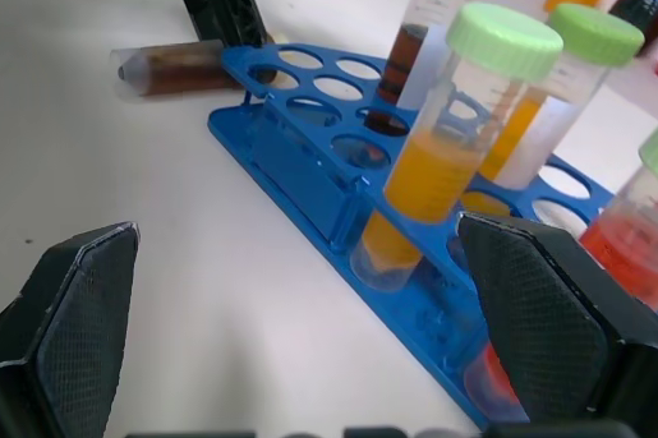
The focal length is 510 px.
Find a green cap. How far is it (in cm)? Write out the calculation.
Position in the image: (498, 37)
Edge pixels: (454, 20), (554, 62)
Size in pixels = √((554 − 454)² + (62 − 20)²) = 108 px
Real size ≈ 3.2 cm
Distance = focal length × real size / size in pixels = 510 × 3.2 / 108 = 15.1 cm
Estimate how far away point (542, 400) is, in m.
0.075
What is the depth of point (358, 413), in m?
0.175
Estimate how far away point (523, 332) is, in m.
0.081
